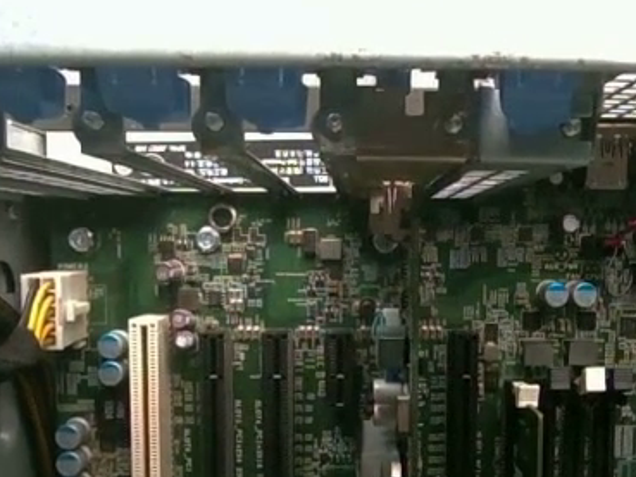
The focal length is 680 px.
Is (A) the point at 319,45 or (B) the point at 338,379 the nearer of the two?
(A) the point at 319,45

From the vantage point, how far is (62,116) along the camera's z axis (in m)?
0.118

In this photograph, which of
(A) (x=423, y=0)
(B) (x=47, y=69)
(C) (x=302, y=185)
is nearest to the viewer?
(A) (x=423, y=0)

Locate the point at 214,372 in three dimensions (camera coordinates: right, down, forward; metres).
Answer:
(-0.034, 0.044, 0.224)

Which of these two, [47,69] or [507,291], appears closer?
[47,69]

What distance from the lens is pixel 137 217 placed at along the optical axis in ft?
0.754

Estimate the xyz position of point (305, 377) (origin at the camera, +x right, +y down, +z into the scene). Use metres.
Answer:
(-0.004, 0.047, 0.226)

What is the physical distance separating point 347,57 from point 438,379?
162mm

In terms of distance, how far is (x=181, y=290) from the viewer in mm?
228

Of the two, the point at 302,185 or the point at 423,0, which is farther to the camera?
the point at 302,185

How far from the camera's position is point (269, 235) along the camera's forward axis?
227mm

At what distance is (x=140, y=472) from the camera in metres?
0.218

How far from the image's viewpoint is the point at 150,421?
218 millimetres

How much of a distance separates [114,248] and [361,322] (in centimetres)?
8.5

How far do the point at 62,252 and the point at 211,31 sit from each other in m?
0.171

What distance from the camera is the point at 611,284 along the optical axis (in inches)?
8.61

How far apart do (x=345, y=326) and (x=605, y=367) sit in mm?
86

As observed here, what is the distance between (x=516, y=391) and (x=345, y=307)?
0.062 metres

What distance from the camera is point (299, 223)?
0.227 metres

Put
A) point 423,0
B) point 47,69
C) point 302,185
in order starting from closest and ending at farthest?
point 423,0 < point 47,69 < point 302,185

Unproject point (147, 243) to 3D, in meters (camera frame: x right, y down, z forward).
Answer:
(-0.056, 0.002, 0.230)

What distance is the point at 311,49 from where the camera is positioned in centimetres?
7.7
